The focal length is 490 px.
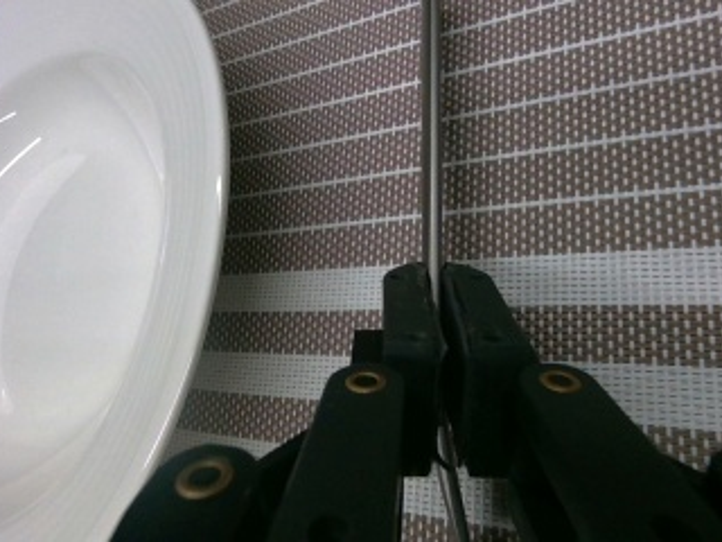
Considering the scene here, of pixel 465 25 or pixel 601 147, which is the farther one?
pixel 465 25

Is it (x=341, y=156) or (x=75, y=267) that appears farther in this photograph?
(x=75, y=267)

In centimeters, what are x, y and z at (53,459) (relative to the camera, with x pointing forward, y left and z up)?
(15.4, 9.3, -5.7)

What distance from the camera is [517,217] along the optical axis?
110mm

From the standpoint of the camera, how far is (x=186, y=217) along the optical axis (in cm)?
11.6

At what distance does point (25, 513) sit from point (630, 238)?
0.165 m

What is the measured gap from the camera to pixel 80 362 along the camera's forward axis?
16.4cm

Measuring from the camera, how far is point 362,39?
14.5cm

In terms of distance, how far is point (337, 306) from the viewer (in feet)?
0.422

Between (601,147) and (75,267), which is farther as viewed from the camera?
(75,267)

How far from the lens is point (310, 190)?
0.142 meters

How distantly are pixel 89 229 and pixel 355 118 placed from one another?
0.105 metres

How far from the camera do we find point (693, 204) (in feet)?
0.303

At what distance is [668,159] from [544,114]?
0.095ft

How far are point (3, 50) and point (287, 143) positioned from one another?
0.124 m

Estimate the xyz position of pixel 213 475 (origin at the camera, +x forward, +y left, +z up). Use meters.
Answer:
(0.057, 0.017, -0.023)

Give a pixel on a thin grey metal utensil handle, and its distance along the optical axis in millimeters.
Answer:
[432, 136], 120 millimeters

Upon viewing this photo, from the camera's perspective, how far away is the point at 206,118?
0.115 metres
